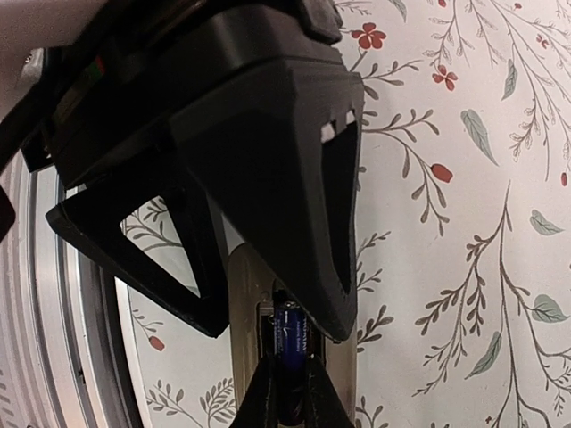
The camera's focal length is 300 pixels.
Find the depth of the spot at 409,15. 14.2 cm.
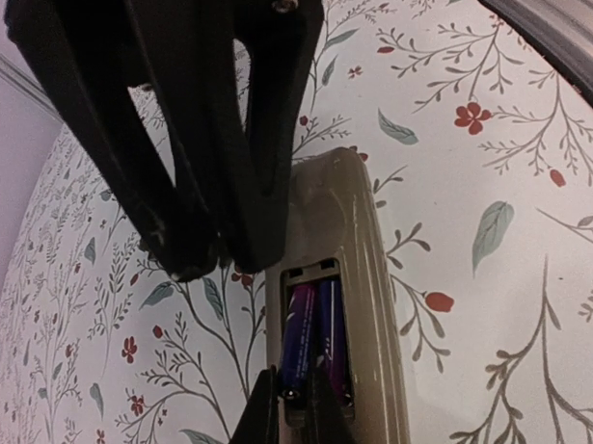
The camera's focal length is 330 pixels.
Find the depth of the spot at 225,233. 6.2 cm.
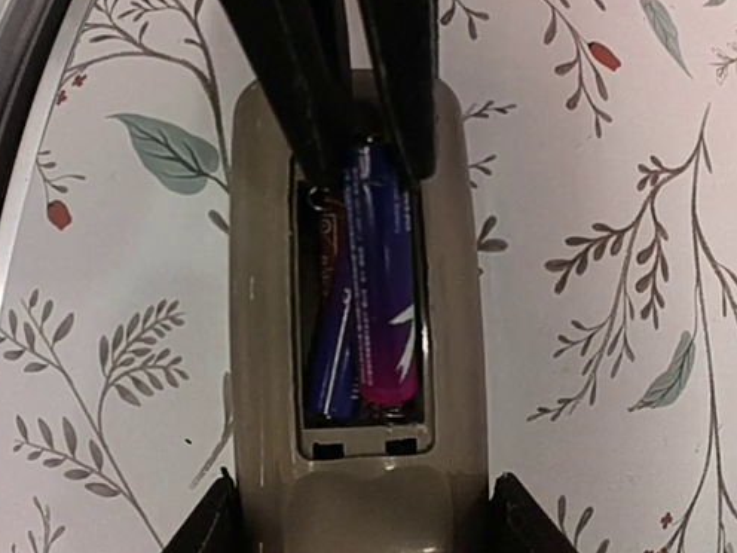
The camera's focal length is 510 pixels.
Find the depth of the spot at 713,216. 12.2 cm.
